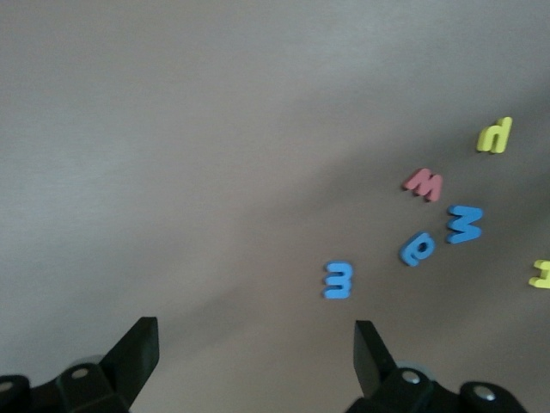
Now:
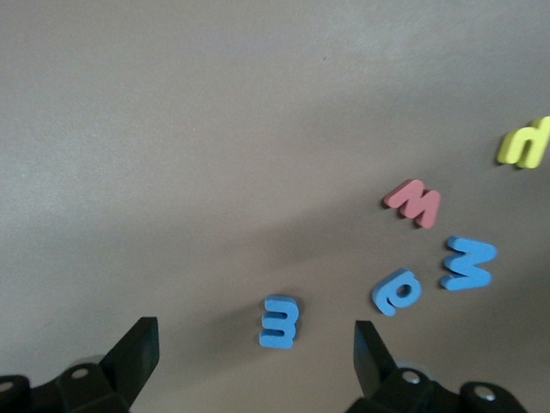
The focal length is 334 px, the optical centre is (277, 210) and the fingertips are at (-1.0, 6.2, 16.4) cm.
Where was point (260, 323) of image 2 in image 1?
[324, 282]
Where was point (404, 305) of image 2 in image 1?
[424, 257]
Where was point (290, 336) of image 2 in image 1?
[347, 288]
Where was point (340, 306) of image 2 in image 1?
[379, 263]
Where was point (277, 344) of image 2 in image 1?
[337, 296]
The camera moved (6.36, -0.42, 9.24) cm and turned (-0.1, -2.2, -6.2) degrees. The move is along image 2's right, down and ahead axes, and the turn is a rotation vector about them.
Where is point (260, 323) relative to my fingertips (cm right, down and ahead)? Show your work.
Match in image 1: (324, 282)
Lens distortion: small
Without the rotation = (324, 282) rotated by (0.1, 2.2, 6.2) degrees = (329, 287)
Disparity in x = 329 − 260 = 69 px
Pixels from centre = 329 − 277 = 52 px
Depth = (focal length × move right − pixels from centre × move ahead) / disparity = (334 × 6.36 − 52 × 9.24) / 69 = (2124.24 − 480.48) / 69 = 1643.76 / 69 = 23.8 cm
Right of the camera = (x − centre x) × depth / focal length = (260 − 277) × 23.8 / 334 = -1.2 cm
Down from the camera = (y − centre y) × depth / focal length = (323 − 210) × 23.8 / 334 = 8.1 cm
Offset = (right, down, depth) − fingertips = (-1.2, 8.1, 23.8) − (-1.0, 6.2, 16.4) = (-0.2, 1.9, 7.4) cm
If I closed now, would that point be between the fingertips? no
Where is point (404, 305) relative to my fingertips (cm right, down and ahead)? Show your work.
Match in image 1: (424, 257)
Lens distortion: small
Without the rotation = (424, 257) rotated by (0.1, 2.2, 6.2) degrees = (433, 274)
Disparity in y = 274 − 305 = -31 px
Pixels from centre = 274 − 210 = 64 px
Depth = (focal length × move down − pixels from centre × move ahead) / disparity = (334 × (-0.42) − 64 × 9.24) / (-31) = (-140.28 − 591.36) / (-31) = -731.64 / (-31) = 23.6 cm
Right of the camera = (x − centre x) × depth / focal length = (404 − 277) × 23.6 / 334 = 9.0 cm
Down from the camera = (y − centre y) × depth / focal length = (305 − 210) × 23.6 / 334 = 6.7 cm
Offset = (right, down, depth) − fingertips = (9.0, 6.7, 23.6) − (-1.0, 6.2, 16.4) = (10.0, 0.5, 7.2) cm
If I closed now, would that point be between the fingertips? no
